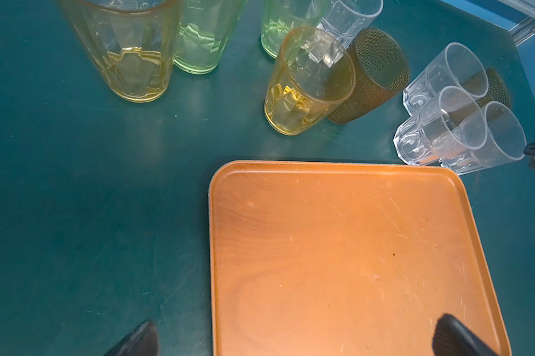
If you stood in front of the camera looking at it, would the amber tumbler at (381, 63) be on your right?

No

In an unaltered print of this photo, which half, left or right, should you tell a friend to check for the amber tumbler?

Right

